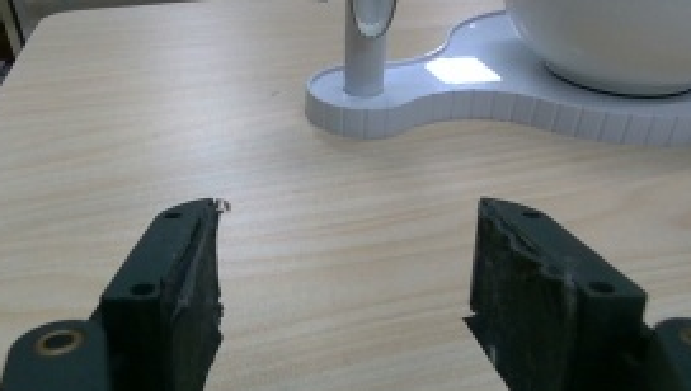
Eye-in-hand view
Locate a slim post and estimate the distance from the camera (inches). If something is missing from the image, reply 'can't see it'.
=> <364, 67>, 10.5 in
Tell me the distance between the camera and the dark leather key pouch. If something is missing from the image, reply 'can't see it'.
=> can't see it
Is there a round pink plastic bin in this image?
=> no
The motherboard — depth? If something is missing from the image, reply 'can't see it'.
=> can't see it
